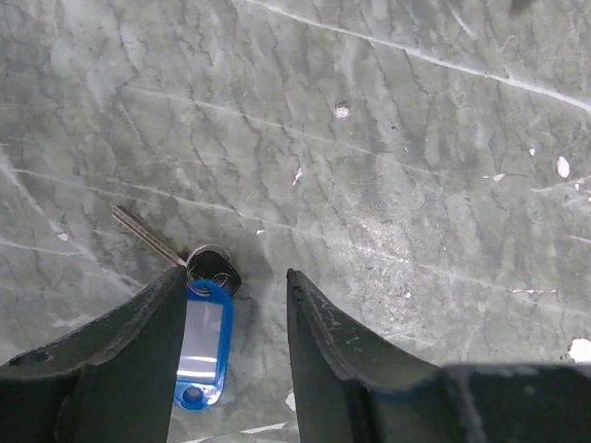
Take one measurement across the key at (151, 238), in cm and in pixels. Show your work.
Real size ≈ 3.3 cm
Endpoints: (113, 208), (185, 266)
Size in the image = sqrt((185 - 113)^2 + (266 - 208)^2) = 92 px
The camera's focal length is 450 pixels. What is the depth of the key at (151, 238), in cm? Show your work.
Depth = focal length * real size / size in the image = 450 * 3.3 / 92 = 16.1 cm
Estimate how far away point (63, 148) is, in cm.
15.2
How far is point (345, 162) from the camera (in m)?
0.17
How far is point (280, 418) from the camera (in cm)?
17.2
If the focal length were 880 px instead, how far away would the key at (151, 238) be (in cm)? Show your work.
Depth = focal length * real size / size in the image = 880 * 3.3 / 92 = 31.6 cm
